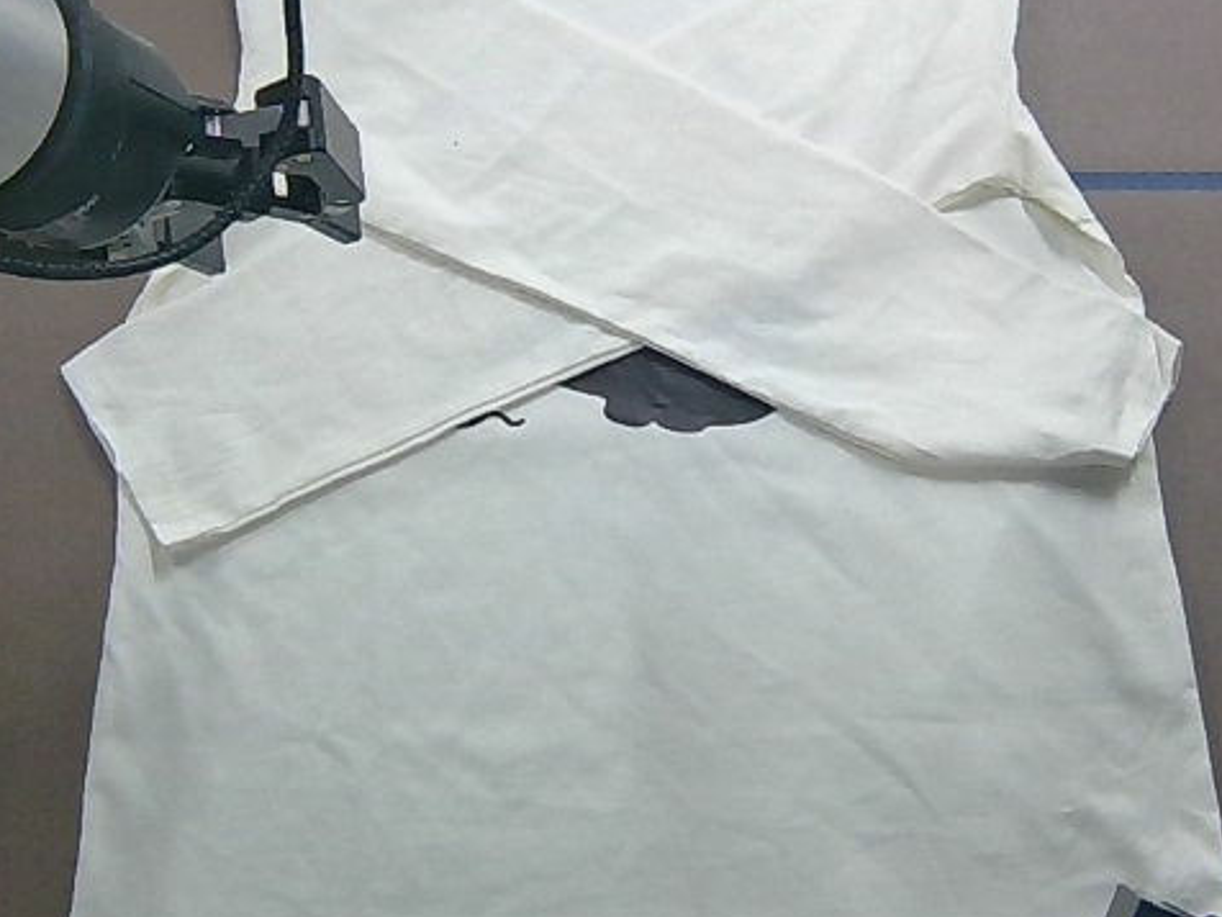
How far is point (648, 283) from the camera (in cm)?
86.7
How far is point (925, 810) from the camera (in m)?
0.789
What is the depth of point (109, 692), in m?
0.799
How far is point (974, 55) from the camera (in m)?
0.908
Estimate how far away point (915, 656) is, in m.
0.813
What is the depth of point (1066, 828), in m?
0.788
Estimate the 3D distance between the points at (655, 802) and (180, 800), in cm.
20.9
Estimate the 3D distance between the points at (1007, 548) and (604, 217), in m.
0.253
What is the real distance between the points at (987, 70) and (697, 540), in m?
0.283
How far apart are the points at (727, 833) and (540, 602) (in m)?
0.133
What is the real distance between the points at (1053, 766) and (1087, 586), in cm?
8.4
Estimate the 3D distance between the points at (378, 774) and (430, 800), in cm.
2.5
